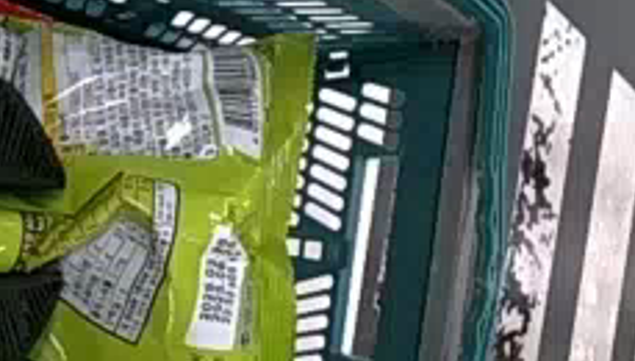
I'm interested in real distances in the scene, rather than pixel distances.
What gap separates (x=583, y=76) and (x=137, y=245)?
2728mm

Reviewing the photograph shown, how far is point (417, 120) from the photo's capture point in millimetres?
251

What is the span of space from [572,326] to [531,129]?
3.209ft

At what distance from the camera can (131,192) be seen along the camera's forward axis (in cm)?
22.9

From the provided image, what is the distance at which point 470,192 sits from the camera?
23.0cm

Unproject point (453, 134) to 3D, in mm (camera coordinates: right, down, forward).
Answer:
(51, -17, 237)

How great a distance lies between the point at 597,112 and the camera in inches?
109.97

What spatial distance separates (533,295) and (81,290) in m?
2.42

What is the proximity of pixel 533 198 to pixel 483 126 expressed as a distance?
227.2 cm

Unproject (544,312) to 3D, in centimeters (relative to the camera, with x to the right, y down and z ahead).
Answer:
(91.0, 53.8, 250.0)

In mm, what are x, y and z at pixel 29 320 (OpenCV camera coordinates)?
(-105, 51, 205)

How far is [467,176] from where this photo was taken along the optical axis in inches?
9.12

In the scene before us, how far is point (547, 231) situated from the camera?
2.49 metres

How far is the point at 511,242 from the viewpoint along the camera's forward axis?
2.27m

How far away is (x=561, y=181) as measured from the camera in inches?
100.28

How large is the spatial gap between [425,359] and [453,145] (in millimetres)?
82

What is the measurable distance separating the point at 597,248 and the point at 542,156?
758mm

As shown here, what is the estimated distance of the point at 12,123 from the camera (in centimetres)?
19.6
